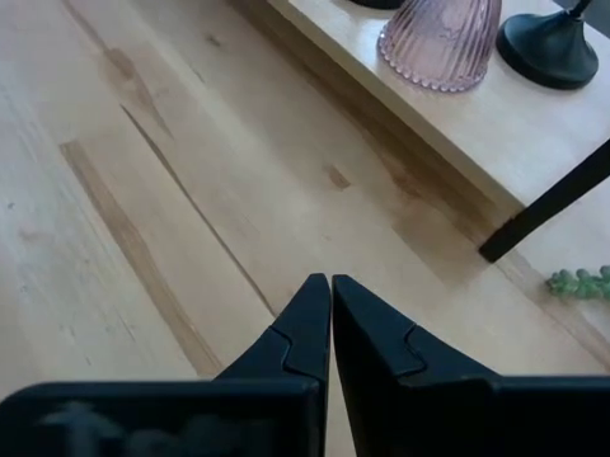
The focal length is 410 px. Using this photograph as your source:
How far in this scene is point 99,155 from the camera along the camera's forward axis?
233 mm

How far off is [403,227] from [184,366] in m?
0.14

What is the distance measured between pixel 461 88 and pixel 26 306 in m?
0.26

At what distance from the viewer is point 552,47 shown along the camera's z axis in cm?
25.5

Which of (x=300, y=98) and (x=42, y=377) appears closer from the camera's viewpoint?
(x=42, y=377)

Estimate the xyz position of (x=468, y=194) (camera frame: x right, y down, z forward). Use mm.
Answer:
(104, -21, 264)

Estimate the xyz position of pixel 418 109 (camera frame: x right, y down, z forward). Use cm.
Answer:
(6.3, -6.6, 23.0)

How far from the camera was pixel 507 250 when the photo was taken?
234 mm

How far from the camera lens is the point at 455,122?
230 millimetres

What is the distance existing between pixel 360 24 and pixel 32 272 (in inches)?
9.19

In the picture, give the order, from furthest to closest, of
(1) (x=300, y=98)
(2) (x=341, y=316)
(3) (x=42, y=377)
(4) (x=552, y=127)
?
(1) (x=300, y=98), (4) (x=552, y=127), (3) (x=42, y=377), (2) (x=341, y=316)

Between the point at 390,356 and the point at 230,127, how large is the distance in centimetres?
21.9

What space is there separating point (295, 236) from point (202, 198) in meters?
0.06

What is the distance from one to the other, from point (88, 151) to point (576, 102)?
29.6 cm

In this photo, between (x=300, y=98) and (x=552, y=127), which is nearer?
(x=552, y=127)

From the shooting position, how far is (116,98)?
10.11 inches

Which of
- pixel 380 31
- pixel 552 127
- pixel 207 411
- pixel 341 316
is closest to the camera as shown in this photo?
pixel 207 411

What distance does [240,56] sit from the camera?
0.30 m

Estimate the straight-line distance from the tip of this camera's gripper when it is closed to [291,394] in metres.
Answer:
0.08

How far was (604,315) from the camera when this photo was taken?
0.23m

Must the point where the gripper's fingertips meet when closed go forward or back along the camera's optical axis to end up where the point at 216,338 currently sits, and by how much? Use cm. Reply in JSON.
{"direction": "forward", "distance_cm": 8.3}

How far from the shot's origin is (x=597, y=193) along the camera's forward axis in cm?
28.8

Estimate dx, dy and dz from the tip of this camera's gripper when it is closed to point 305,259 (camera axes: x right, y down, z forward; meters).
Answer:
(-0.009, -0.002, 0.111)

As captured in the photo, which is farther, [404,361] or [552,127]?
[552,127]

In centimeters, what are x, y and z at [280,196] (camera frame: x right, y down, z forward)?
(-1.4, -1.9, 24.0)

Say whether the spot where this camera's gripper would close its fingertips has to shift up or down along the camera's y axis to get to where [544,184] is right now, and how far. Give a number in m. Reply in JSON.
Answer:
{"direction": "up", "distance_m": 0.041}

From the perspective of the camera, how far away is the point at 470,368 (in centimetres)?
6.2
